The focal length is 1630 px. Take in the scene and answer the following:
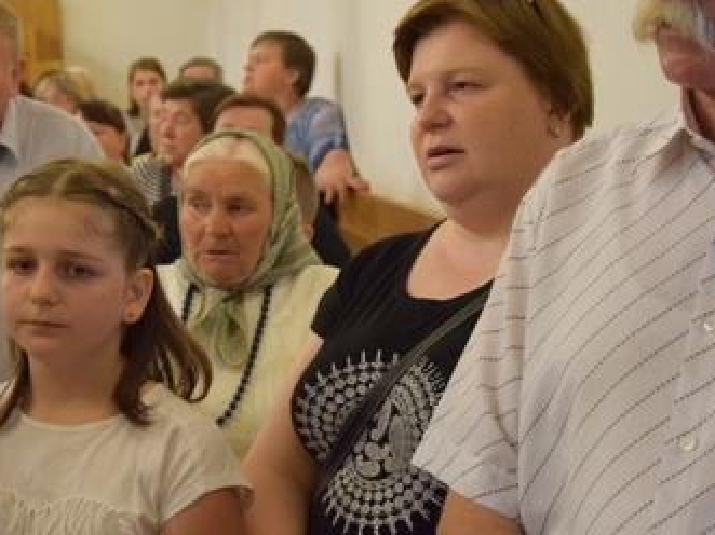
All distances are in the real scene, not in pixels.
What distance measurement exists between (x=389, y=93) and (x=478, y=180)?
3.86 m

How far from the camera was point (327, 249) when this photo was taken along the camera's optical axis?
4.35m

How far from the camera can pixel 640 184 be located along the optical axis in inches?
64.5

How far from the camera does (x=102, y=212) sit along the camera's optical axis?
7.13 ft

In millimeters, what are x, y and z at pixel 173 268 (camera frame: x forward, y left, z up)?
(3164, 358, -2)

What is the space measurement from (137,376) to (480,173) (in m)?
0.53

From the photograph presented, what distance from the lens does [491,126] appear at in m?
2.12

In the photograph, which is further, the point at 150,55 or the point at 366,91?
the point at 150,55

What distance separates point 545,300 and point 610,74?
5.74 feet

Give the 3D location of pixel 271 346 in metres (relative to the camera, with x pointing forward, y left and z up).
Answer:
(2.95, 0.16, -0.14)

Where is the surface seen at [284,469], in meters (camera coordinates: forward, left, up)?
(2.18, 0.10, -0.27)

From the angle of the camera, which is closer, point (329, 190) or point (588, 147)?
point (588, 147)

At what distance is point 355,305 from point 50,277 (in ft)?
1.35

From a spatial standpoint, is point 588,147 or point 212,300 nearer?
point 588,147

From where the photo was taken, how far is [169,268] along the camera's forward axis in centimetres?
321

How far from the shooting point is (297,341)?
295 centimetres

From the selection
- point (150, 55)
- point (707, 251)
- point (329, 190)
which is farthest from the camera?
point (150, 55)

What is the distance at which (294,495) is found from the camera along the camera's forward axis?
2170 millimetres

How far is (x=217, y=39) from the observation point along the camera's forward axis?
42.5 feet

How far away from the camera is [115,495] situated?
6.65 feet

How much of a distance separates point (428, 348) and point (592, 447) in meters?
0.50

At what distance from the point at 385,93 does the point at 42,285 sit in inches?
158

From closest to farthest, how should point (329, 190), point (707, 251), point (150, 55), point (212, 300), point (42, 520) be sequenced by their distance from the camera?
point (707, 251), point (42, 520), point (212, 300), point (329, 190), point (150, 55)
